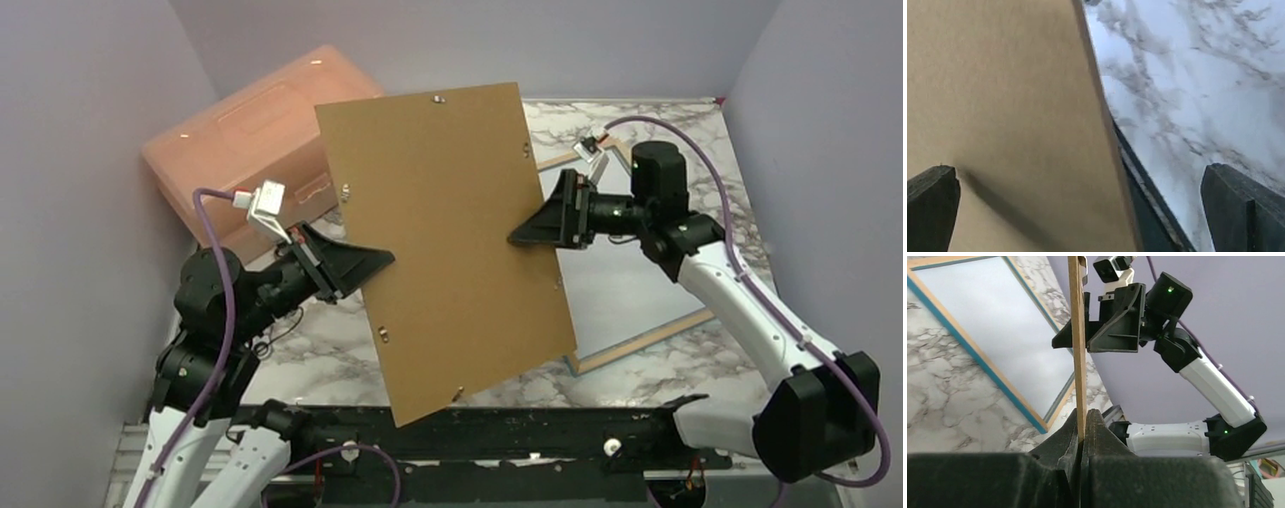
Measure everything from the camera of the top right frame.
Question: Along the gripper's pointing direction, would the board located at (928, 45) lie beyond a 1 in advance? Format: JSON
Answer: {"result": false}

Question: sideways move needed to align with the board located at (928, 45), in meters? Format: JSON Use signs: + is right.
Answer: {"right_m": -0.042}

